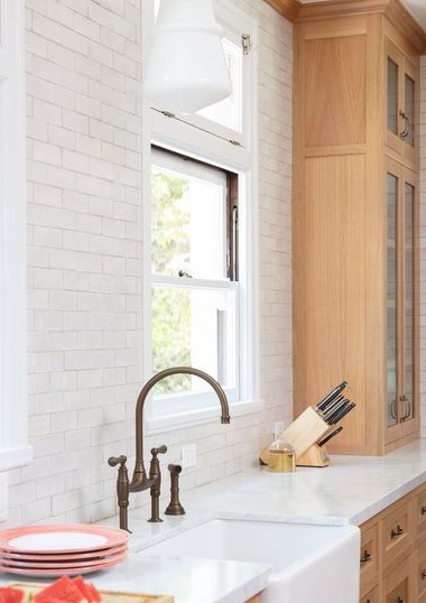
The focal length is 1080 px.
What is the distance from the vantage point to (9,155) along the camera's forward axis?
9.05 ft

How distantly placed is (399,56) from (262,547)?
2811 millimetres

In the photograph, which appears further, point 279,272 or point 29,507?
point 279,272

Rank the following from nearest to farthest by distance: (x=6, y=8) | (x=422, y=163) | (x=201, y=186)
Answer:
(x=6, y=8) < (x=201, y=186) < (x=422, y=163)

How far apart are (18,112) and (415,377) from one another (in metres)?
3.31

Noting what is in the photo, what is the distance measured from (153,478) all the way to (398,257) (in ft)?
8.14

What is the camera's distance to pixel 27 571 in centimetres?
239

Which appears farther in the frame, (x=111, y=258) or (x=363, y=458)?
(x=363, y=458)

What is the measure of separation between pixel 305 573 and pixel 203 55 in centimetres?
124

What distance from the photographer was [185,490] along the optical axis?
3787 mm

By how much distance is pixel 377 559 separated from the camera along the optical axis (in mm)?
3712

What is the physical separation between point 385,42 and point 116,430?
253cm

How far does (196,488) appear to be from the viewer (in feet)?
12.7

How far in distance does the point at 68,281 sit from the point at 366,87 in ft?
7.67

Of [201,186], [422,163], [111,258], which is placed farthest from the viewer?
[422,163]

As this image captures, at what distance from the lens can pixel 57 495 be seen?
2.97 metres

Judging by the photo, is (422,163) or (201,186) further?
(422,163)

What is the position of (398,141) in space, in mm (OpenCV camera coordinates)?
(886, -763, 5224)

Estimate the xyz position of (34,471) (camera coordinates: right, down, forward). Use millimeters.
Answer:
(-476, 452, 2859)

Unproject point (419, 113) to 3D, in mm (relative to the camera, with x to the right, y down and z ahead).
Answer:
(1075, -976, 5697)

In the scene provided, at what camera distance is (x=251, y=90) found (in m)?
4.50

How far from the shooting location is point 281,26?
4899 mm

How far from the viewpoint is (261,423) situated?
4.56m
